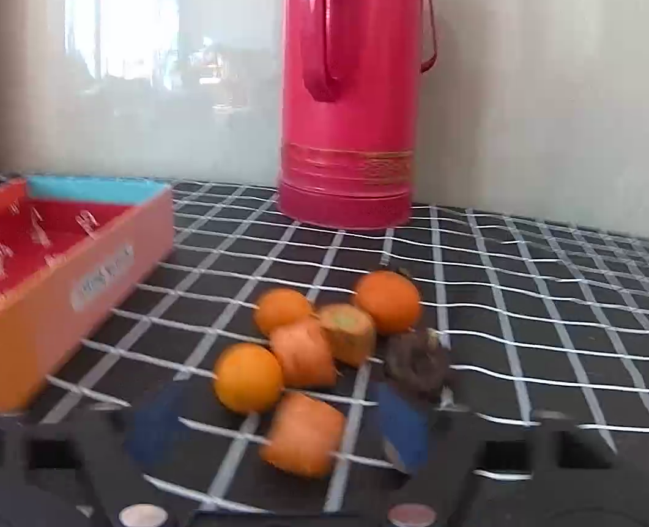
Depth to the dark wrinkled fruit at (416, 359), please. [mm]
Estimated at 214 mm.

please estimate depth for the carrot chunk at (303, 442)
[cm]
That's 16.3 cm.

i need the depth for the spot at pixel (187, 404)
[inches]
Close to 8.0 in.

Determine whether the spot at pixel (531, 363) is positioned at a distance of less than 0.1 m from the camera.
Nope

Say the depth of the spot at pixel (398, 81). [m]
0.397 m from the camera.

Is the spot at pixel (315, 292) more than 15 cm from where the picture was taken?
Yep

